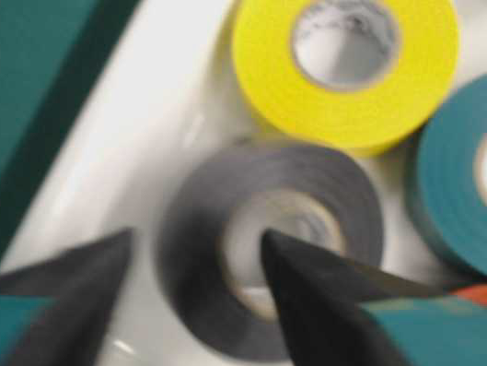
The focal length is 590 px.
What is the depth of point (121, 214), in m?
0.209
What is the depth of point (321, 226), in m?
0.160
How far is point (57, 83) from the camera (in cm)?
22.3
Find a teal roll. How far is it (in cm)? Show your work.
Location: (446, 186)
Opposite edges: (446, 102), (446, 261)
Size in pixels = 261 − 102 = 159 px
Actual size ≈ 5.1 cm
Distance from the camera = focal length × actual size / size in pixels = 590 × 5.1 / 159 = 18.9 cm
